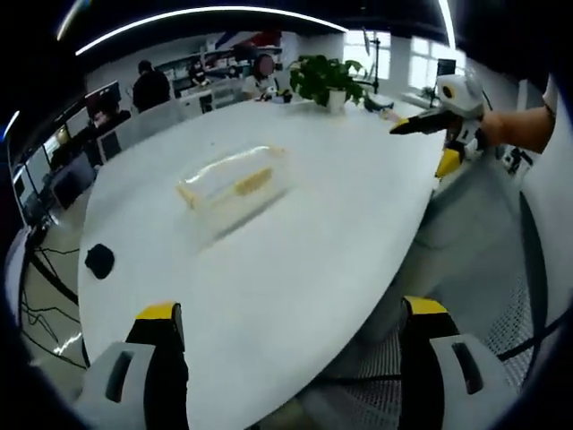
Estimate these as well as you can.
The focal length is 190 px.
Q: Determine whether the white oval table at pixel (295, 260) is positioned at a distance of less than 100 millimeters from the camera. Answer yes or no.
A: no
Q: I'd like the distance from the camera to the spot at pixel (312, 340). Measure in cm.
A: 17.2 centimeters
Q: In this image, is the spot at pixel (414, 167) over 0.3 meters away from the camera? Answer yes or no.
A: yes
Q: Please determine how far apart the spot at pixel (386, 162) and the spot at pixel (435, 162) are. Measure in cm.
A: 21.7 centimeters
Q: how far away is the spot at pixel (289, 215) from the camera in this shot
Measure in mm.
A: 309 millimeters
